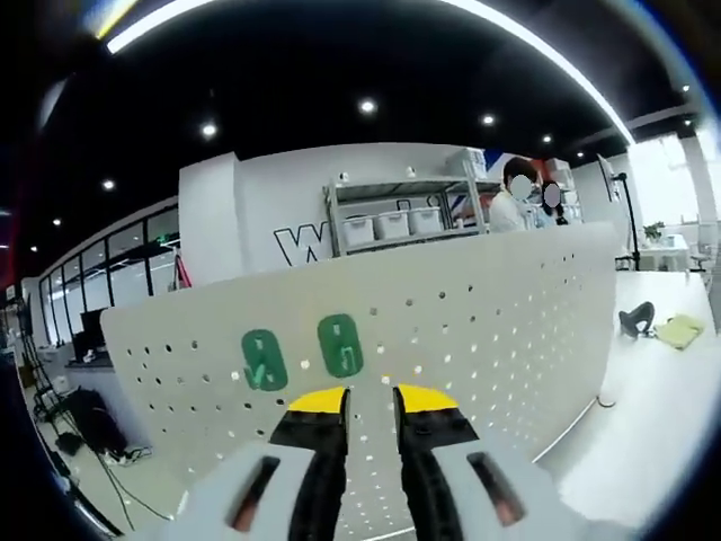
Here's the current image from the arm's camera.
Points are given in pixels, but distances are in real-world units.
* **measured distance the spot at pixel (432, 180) to the spot at pixel (303, 184):** 1.42 meters.
* **measured distance the spot at pixel (451, 290) to the spot at pixel (254, 184):** 2.79 meters.
* **measured distance the spot at pixel (247, 204) to the spot at pixel (382, 130):** 1.94 meters.
* **the spot at pixel (382, 130) z distance from camera:** 2.72 meters.
* **far object the spot at pixel (470, 392) vs the spot at pixel (254, 184):** The spot at pixel (254, 184).
* **viewer distance to the spot at pixel (247, 204):** 2.35 meters.
